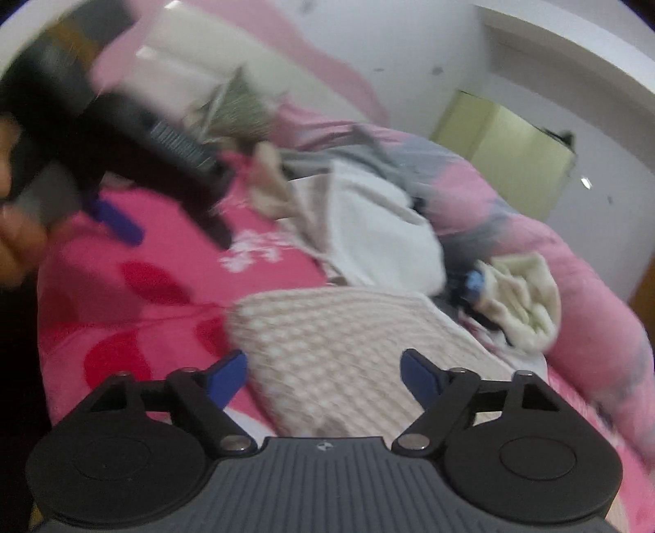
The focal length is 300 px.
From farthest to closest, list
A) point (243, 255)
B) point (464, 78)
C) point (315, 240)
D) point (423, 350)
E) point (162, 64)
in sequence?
point (464, 78), point (162, 64), point (315, 240), point (243, 255), point (423, 350)

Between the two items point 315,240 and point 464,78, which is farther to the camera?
point 464,78

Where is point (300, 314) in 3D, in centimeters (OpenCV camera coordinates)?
(-1.9, 2.5, 23.0)

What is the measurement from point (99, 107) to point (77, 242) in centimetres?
15.7

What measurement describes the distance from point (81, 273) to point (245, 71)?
3.089 feet

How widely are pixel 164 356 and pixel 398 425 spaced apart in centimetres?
15.9

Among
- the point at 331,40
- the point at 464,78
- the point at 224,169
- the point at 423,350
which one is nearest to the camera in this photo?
the point at 224,169

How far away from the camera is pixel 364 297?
29.9 cm

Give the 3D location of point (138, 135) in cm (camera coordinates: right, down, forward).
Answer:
(-8.2, -6.4, 10.6)

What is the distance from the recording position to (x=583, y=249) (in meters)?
1.792

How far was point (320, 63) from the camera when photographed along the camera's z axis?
3.588ft

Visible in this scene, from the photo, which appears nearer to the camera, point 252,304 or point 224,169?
point 224,169

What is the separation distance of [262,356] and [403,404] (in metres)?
0.107

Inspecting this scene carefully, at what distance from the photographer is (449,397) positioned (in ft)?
0.244

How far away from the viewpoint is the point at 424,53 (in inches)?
58.37

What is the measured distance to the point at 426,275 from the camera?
50.2cm

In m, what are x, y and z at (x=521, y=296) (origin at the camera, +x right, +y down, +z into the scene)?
(0.395, 0.029, 0.532)

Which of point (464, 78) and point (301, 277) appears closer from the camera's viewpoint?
point (301, 277)

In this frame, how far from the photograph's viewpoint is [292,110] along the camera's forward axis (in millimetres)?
694

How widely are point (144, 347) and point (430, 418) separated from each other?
0.549 ft

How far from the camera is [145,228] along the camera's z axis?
0.273 metres

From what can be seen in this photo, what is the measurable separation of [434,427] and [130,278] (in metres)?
0.228

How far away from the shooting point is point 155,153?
0.378ft
